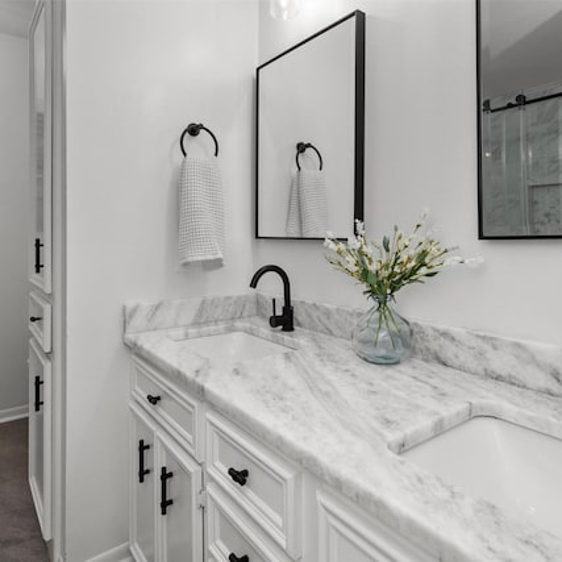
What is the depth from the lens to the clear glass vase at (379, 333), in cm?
119.2
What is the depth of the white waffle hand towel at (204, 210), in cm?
160.6
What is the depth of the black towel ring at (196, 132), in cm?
168.4
